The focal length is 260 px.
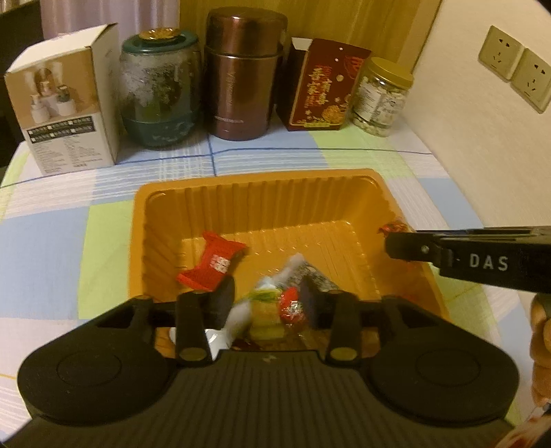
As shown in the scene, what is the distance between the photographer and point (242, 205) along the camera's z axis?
10.45 inches

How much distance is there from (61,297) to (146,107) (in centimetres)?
25.2

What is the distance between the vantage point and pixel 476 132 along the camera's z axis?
357 mm

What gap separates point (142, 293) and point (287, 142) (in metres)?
0.316

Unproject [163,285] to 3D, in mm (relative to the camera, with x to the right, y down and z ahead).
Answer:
(-96, 61, 214)

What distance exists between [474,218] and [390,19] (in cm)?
41.9

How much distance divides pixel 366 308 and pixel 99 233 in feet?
0.940

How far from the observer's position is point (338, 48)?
11.83 inches

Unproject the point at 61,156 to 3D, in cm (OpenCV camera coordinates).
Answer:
(-29.0, -8.6, 26.5)

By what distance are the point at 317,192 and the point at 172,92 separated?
0.719ft

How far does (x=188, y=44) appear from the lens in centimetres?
25.4

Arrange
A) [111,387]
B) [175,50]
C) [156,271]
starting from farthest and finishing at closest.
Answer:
[175,50] → [156,271] → [111,387]

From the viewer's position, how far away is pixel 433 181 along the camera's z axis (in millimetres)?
415

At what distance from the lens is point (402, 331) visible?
0.065 meters

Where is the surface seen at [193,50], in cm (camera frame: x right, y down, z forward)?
(-9.5, -21.2, 26.6)

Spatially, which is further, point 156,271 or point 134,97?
point 134,97

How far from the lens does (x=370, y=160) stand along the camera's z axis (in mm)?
410

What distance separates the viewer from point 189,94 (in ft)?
1.001

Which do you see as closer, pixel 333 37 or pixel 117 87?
pixel 117 87

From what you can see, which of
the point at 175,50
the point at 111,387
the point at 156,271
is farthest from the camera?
the point at 175,50

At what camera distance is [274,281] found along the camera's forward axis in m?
0.240

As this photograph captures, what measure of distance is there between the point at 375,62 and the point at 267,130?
24.1 centimetres

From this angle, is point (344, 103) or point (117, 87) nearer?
point (117, 87)
